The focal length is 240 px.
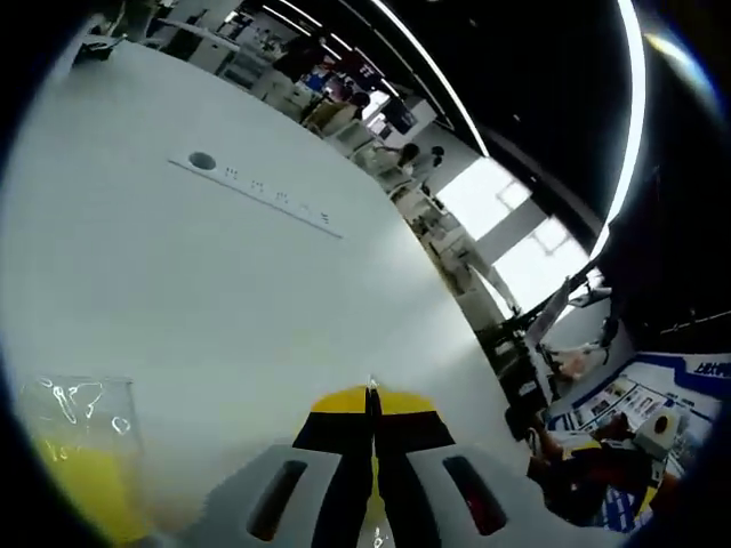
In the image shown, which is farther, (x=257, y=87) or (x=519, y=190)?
(x=519, y=190)

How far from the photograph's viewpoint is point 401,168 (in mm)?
2618

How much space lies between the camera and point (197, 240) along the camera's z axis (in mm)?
170

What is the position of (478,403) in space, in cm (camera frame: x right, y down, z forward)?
(20.1, 24.2, 37.1)

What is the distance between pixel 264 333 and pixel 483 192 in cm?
561.5

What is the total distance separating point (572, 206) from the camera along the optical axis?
282.6 centimetres

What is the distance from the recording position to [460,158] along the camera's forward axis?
5.261 metres

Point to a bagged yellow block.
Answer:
(85, 480)

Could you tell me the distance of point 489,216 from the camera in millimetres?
4597

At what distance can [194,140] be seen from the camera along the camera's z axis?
0.234 meters

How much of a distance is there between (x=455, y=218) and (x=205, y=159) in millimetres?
4898

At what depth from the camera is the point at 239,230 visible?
0.221 metres

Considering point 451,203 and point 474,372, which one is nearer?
point 474,372

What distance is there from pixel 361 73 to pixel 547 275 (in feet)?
14.963

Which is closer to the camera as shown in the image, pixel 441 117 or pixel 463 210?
pixel 463 210

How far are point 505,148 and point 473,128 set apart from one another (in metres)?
0.870

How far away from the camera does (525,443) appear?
0.431 meters

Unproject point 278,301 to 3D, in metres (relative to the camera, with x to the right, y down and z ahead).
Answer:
(-0.083, 0.025, 0.207)

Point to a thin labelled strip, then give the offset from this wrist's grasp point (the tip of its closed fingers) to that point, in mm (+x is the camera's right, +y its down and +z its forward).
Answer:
(257, 187), offset (-153, -169, 168)
